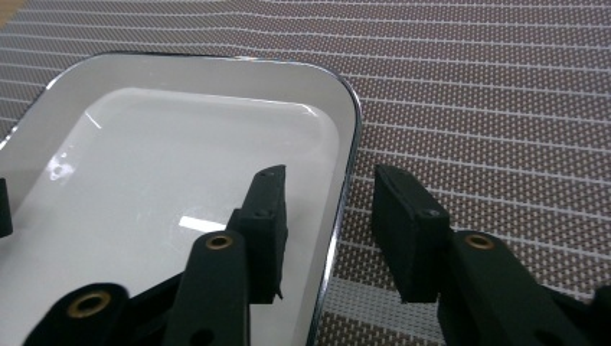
In this image, the point at column 45, row 170 is behind the placemat located at column 489, row 92 by roughly 0.021 metres.
The photo places the tray located at column 179, row 166 at a depth of 0.138 metres.
The vector from the placemat located at column 489, row 92 to the point at column 225, row 64 has a length of 0.113 metres.
The point at column 392, row 130 has a depth from the camera of 0.128 metres.
The depth of the point at column 286, row 160 is 0.129 metres.
The distance from the camera to the point at column 225, row 64 is 0.138 metres.
Measured from the camera, the point at column 33, row 113 sits behind the point at column 349, row 253 by 0.033 metres.
